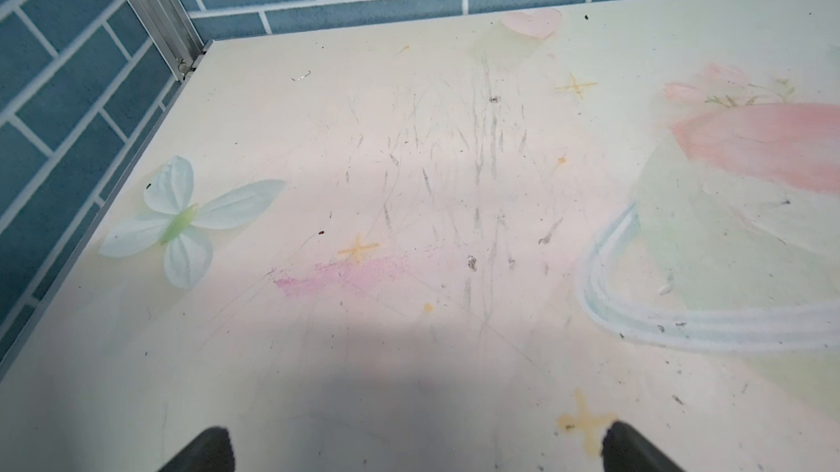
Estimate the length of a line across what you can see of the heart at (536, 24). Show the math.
Real size ≈ 4.6 cm
Edges: (507, 27), (559, 22)
Size in pixels = √((559 − 507)² + (27 − 22)²) = 52 px
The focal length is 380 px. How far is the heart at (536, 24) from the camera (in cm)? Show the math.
Depth = focal length × real size ÷ size in pixels = 380 × 4.6 ÷ 52 = 33.6 cm
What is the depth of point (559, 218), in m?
0.213
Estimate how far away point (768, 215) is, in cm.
19.8
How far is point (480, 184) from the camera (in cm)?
23.4
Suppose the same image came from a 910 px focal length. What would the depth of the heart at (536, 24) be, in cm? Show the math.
Depth = focal length × real size ÷ size in pixels = 910 × 4.6 ÷ 52 = 80.5 cm
